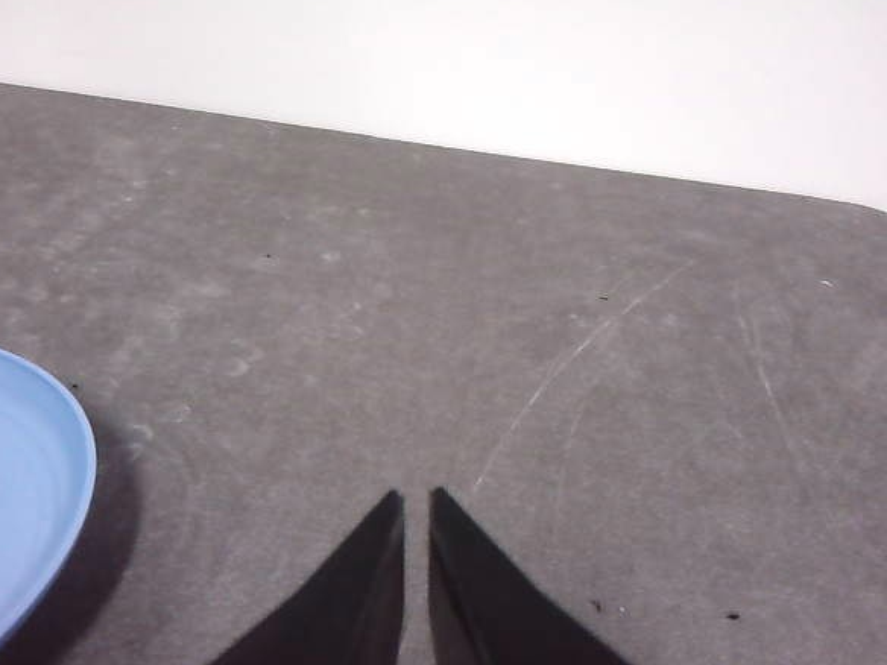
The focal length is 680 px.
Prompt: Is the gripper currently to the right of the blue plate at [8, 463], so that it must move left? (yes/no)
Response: Yes.

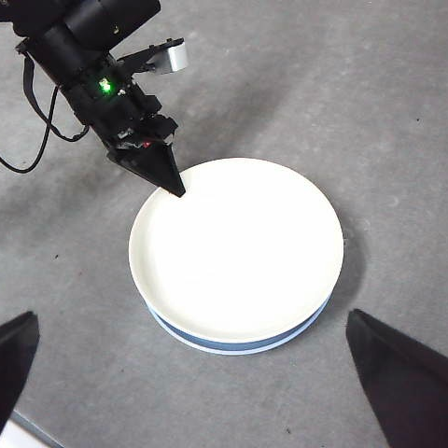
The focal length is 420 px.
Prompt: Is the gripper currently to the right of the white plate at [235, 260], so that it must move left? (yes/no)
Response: No.

